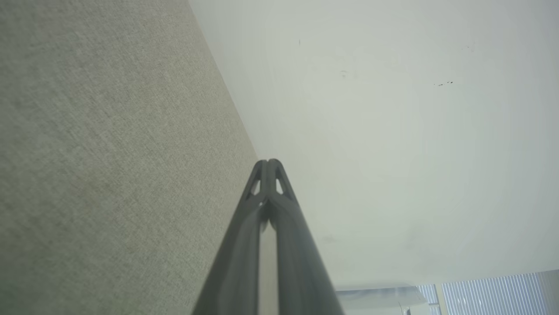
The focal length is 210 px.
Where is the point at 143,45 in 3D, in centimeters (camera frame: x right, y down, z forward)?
(-12.8, -9.9, 19.7)

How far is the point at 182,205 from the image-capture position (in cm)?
20.6

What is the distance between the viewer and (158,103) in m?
0.20

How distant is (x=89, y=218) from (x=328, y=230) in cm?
91.7

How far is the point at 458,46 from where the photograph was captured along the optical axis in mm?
494

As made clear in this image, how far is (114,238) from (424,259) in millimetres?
1227

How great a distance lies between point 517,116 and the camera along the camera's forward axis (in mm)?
570

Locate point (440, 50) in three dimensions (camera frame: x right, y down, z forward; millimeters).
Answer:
(391, -242, 505)

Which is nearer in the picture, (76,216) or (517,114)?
(76,216)

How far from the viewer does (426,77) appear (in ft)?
1.78

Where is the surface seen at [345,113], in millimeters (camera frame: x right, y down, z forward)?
(192, -106, 621)

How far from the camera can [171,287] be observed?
0.587ft

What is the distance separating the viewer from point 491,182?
707 millimetres

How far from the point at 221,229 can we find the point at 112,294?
127 mm

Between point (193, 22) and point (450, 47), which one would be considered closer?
point (193, 22)

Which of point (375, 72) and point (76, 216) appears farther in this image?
point (375, 72)

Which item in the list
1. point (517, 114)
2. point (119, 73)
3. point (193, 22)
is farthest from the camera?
point (517, 114)

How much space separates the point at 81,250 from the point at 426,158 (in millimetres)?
814

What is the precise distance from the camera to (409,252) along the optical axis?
3.175 ft

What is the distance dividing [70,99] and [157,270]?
0.14 metres

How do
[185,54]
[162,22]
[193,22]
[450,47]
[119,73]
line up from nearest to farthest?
[119,73] → [162,22] → [185,54] → [193,22] → [450,47]

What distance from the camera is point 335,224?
35.47 inches

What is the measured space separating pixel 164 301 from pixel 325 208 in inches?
29.32
